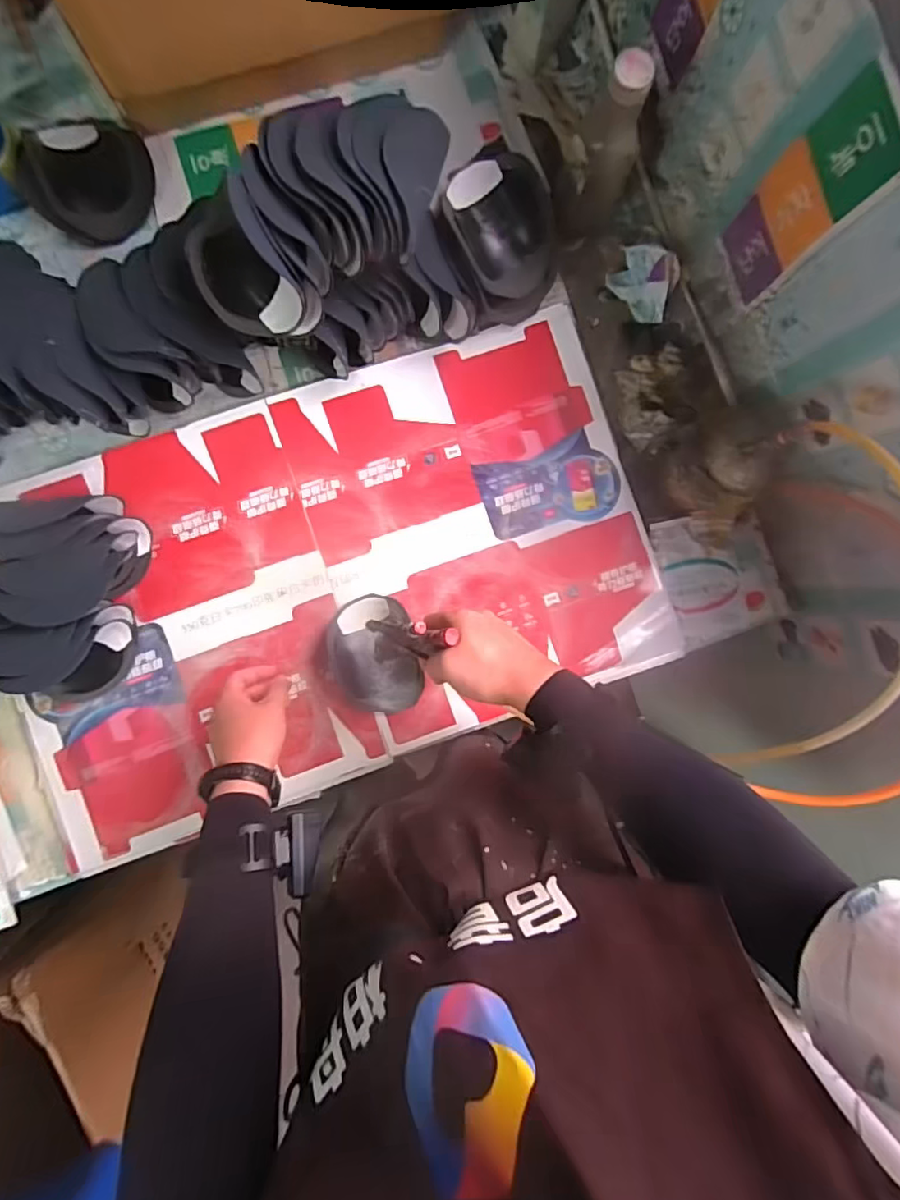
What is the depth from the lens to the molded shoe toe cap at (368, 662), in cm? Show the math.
Edges: (374, 594), (374, 713)
Actual span parallel to the image plane ≈ 14.3 cm
Apparent span = 713 - 594 = 119 px
Focal length ≈ 560 px
Distance from the camera = focal length × actual span / apparent span = 560 × 14.3 / 119 = 67.3 cm
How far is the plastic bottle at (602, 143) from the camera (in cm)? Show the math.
Edges: (633, 47), (588, 236)
Actual span parallel to the image plane ≈ 21.4 cm
Apparent span = √((633 - 588)² + (236 - 47)²) = 194 px
Distance from the camera = focal length × actual span / apparent span = 560 × 21.4 / 194 = 61.8 cm
